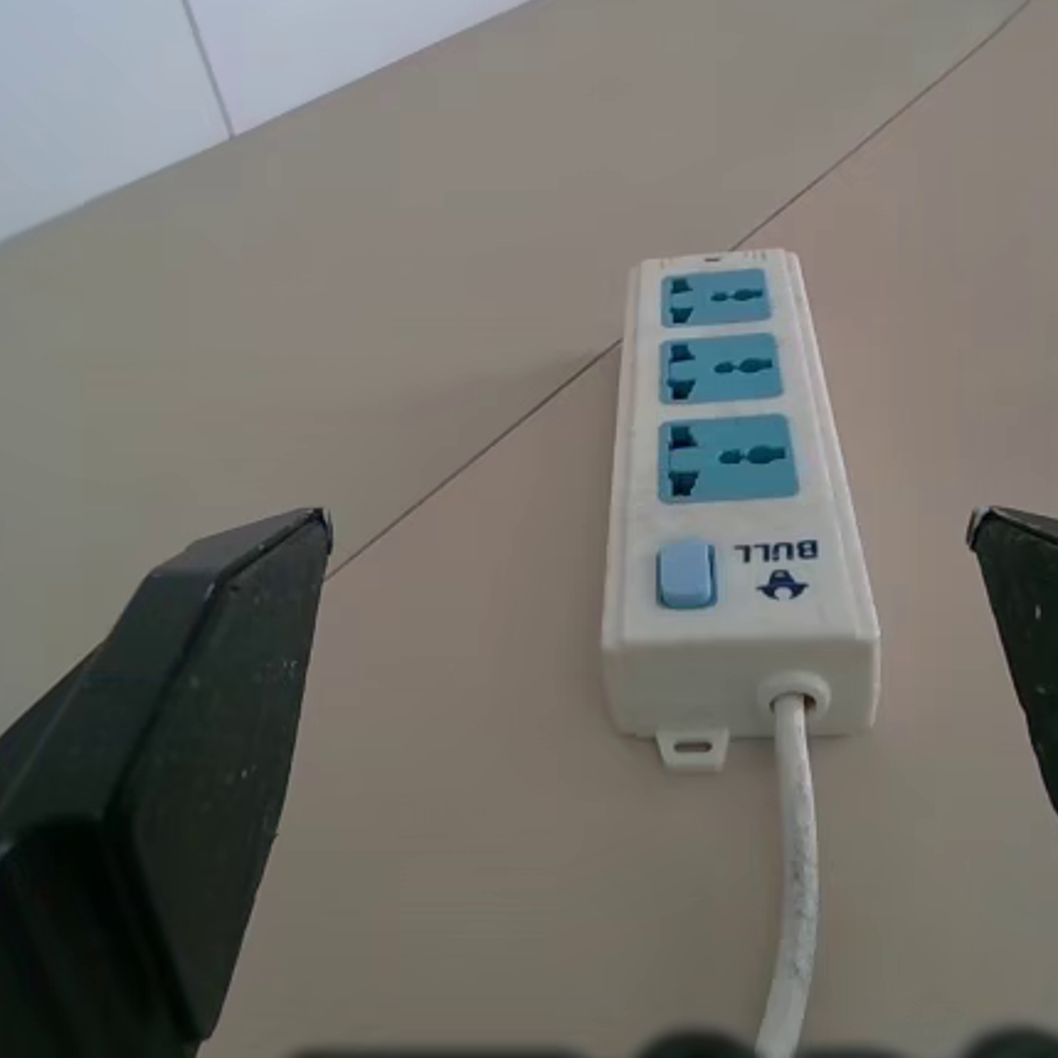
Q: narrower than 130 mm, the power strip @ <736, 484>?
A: yep
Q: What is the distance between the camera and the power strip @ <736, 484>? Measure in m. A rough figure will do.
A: about 0.23 m
